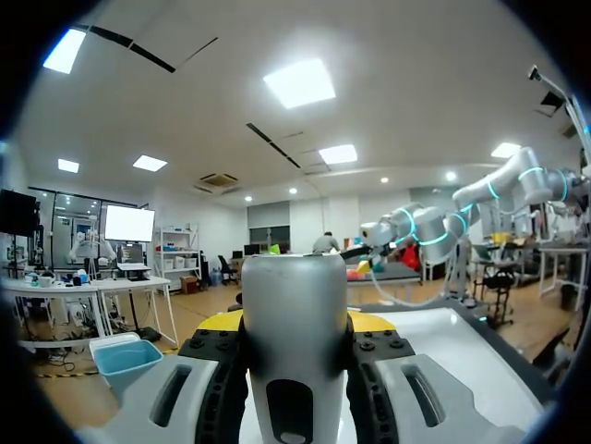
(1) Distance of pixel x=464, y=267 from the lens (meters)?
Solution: Pixel x=464, y=267 sits about 1.61m away.
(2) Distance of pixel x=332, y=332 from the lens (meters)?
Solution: Pixel x=332, y=332 sits about 0.07m away.
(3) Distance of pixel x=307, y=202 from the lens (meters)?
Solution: Pixel x=307, y=202 sits about 5.68m away.
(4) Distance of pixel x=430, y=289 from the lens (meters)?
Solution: Pixel x=430, y=289 sits about 3.11m away.
